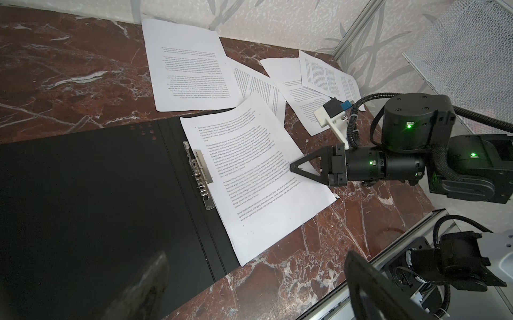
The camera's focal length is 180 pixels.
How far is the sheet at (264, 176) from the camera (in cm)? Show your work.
Actual span ≈ 30.5 cm
Endpoints: (236, 108), (288, 233)
Apparent span = sqrt((288 - 236)^2 + (233 - 108)^2) = 135 px
Distance from the camera = focal length * actual span / apparent span = 180 * 30.5 / 135 = 40.7 cm
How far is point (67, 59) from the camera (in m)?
0.360
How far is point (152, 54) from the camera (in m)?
0.444
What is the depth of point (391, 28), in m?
0.681
